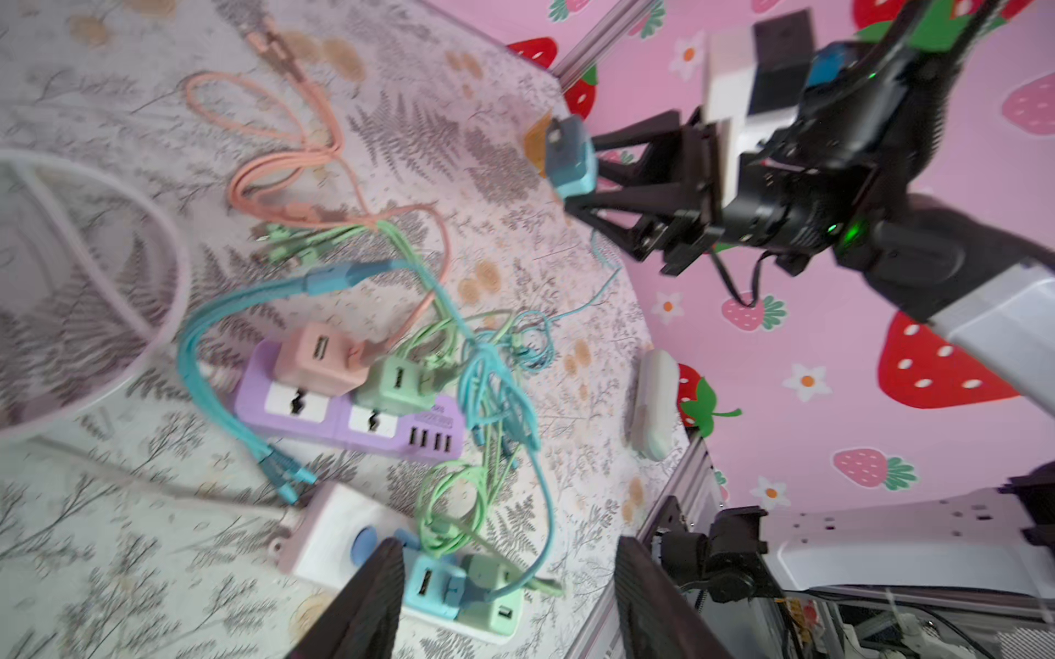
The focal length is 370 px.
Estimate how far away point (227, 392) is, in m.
0.22
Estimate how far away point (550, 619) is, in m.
0.36
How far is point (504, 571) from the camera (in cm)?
25.4
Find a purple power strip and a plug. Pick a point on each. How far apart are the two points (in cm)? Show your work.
Purple power strip: at (419, 437), depth ~ 28.2 cm
Plug: at (320, 355), depth ~ 20.2 cm
Gap in the image plane ~ 7.0 cm
Depth gap = 28.2 - 20.2 = 8.0 cm
Total distance = sqrt(gap in the image plane**2 + depth gap**2) = sqrt(7.0**2 + 8.0**2) = 10.6 cm
